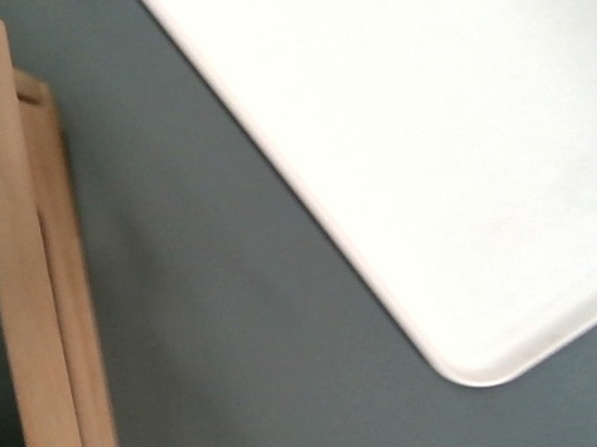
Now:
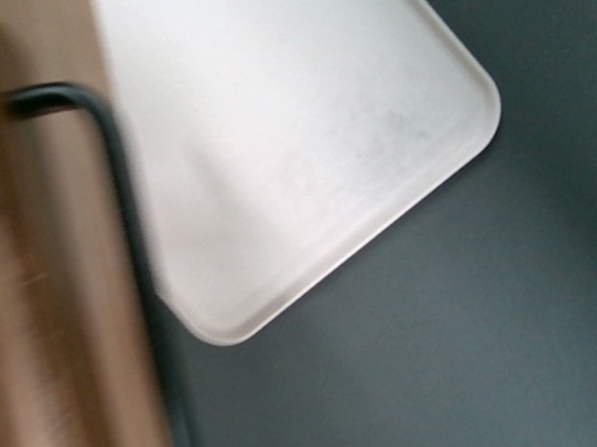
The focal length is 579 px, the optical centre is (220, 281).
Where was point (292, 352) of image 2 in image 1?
[555, 397]
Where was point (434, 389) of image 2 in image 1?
out of view
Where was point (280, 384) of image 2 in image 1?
[536, 436]
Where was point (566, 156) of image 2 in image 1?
out of view
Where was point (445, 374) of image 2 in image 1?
out of view
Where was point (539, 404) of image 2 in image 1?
out of view
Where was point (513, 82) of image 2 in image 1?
out of view
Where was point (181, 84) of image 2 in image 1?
[448, 76]
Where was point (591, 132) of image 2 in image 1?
out of view
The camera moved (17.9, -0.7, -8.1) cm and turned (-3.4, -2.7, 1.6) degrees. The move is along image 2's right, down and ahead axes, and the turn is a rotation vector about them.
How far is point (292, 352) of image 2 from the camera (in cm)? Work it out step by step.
Same point in image 1: (555, 397)
Lens distortion: small
Without the rotation = (555, 397) rotated by (3.4, 2.7, -1.6) degrees = (592, 355)
Disparity in x = 592 - 292 = 300 px
Pixels from centre = 592 - 220 = 372 px
Depth = (focal length × move right - pixels from centre × move ahead) / disparity = (579 × 17.9 - 372 × (-8.1)) / 300 = (10364.1 - (-3013.2)) / 300 = 13377.3 / 300 = 44.6 cm
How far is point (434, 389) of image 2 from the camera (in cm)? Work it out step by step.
Same point in image 1: out of view, so can't triangulate
Estimated depth ≈ 42.5 cm
